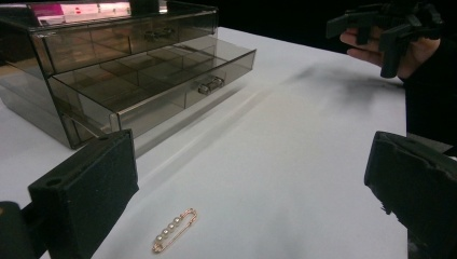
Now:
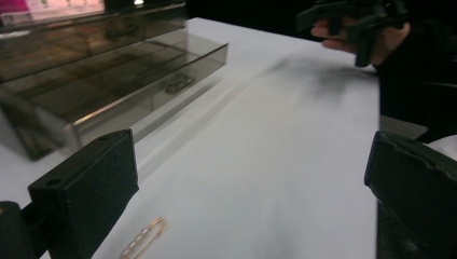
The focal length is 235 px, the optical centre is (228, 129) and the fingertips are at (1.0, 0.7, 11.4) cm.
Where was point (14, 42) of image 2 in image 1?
[62, 39]
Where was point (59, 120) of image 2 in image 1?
[104, 110]
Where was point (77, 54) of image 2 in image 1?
[116, 53]
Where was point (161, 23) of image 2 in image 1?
[192, 28]
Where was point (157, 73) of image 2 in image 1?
[188, 75]
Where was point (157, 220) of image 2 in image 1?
[189, 211]
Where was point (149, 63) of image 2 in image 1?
[180, 65]
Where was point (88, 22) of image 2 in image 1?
[125, 24]
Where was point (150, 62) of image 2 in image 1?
[181, 64]
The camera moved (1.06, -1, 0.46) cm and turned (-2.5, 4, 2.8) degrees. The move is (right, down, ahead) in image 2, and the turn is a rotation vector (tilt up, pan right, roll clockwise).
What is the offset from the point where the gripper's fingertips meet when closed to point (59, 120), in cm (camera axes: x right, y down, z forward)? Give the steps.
Same point in image 1: (104, 110)
Lens distortion: small
Corrected for the turn = (104, 110) rotated by (2.5, -4, -2.8) degrees = (81, 105)
Disparity in x = 81 − 59 = 22 px
Pixels from centre = 81 − 228 = -147 px
Depth = (focal length × move right − pixels from centre × move ahead) ÷ disparity = (235 × 1.06 − (-147) × 0.46) ÷ 22 = (249.1 − (-67.62)) ÷ 22 = 316.72 ÷ 22 = 14.4 cm
Right of the camera ≈ -10.5 cm
Down from the camera ≈ -0.6 cm
From the fingertips = (right, down, depth) − fingertips = (-10.5, -0.6, 14.4) − (1.0, 0.7, 11.4) = (-11.5, -1.3, 3.0) cm
Between the fingers? no
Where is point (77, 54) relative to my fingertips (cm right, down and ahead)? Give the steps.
Same point in image 1: (116, 53)
Lens distortion: small, but the point shifts too little to triangulate reliably
Depth ≈ 20.6 cm
Right of the camera ≈ -13.5 cm
Down from the camera ≈ -6.7 cm
From the fingertips = (right, down, depth) − fingertips = (-13.5, -6.7, 20.6) − (1.0, 0.7, 11.4) = (-14.5, -7.4, 9.2) cm
Between the fingers? no
